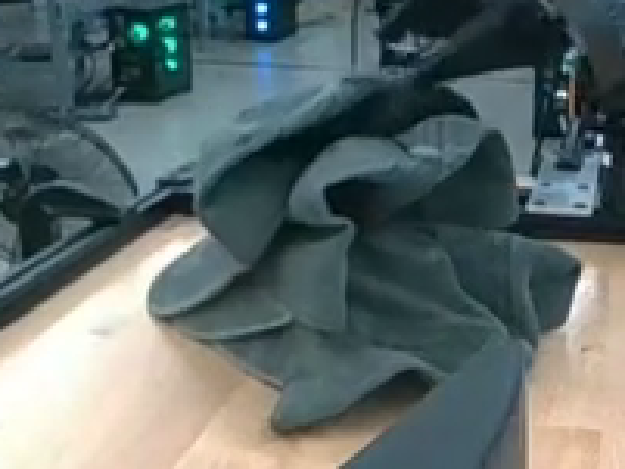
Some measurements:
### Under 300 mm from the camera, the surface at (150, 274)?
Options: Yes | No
No

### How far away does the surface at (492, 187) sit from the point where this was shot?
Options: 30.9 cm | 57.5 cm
57.5 cm

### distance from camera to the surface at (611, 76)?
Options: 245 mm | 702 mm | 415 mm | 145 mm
702 mm

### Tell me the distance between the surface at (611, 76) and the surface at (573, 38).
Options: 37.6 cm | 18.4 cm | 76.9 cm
18.4 cm

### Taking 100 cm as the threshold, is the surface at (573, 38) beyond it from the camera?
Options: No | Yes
No

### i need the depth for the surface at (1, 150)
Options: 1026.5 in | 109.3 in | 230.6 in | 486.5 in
109.3 in

